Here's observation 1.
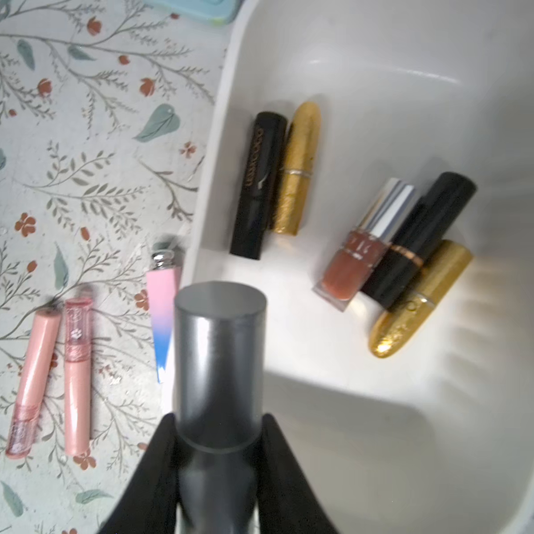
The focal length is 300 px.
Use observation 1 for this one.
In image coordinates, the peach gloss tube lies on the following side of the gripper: left.
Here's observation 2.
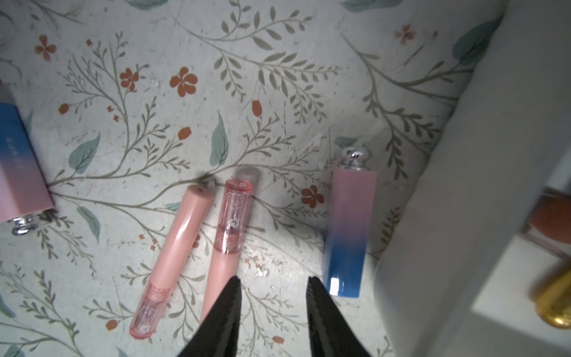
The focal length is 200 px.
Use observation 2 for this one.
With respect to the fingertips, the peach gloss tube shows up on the left side of the frame.
